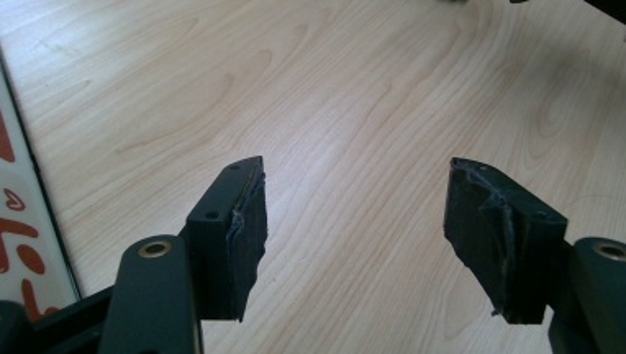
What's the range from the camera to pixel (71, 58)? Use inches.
Depth: 9.7 inches.
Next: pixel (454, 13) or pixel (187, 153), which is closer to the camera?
Pixel (187, 153) is the nearer one.
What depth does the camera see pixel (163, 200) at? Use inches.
8.3 inches or so.
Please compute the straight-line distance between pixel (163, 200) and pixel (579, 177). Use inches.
That's roughly 12.5 inches.
